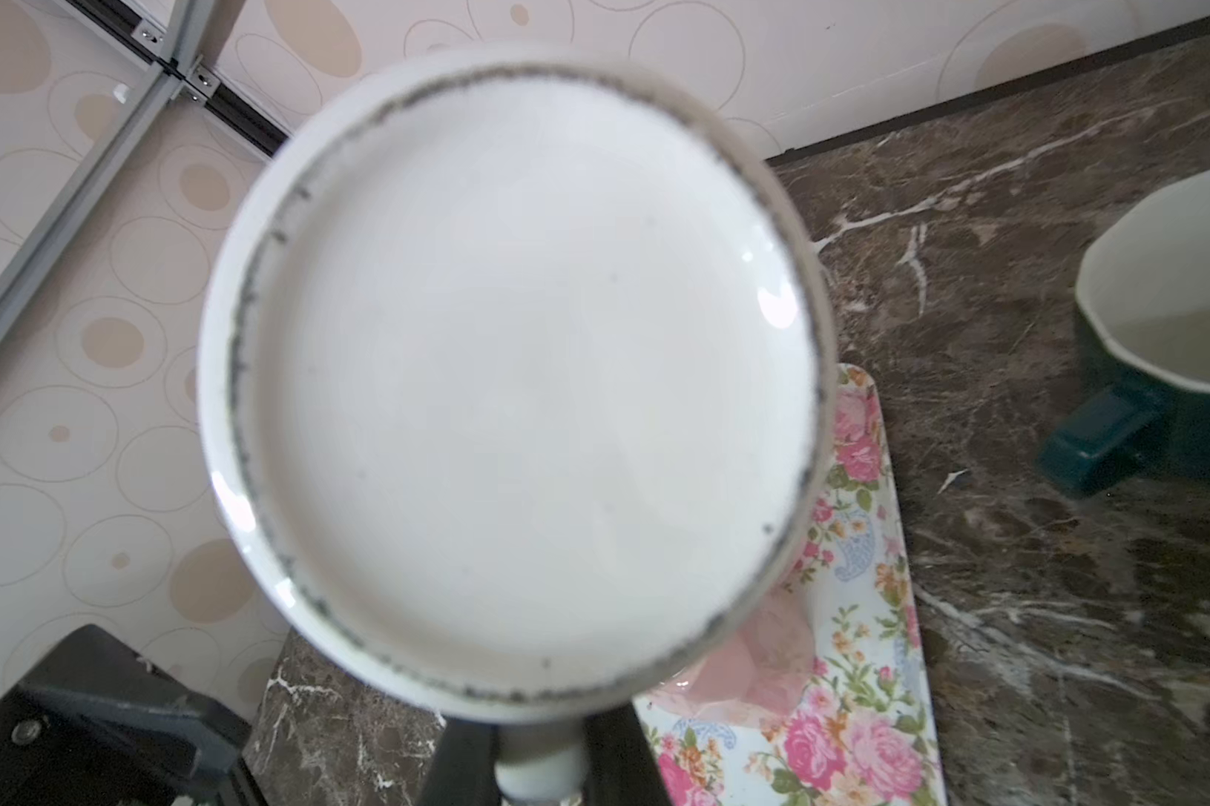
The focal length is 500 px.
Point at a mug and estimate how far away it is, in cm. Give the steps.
Pixel: (513, 386)
Endpoints: (312, 644), (720, 118)
Span in the image = √((720 − 312)² + (644 − 118)²) = 666 px
Physical span ≈ 7.3 cm
Distance from the camera = focal length × physical span ÷ span in the image = 500 × 7.3 ÷ 666 = 5.5 cm
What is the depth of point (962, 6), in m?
0.347
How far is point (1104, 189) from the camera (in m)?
0.288
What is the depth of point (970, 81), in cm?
38.0
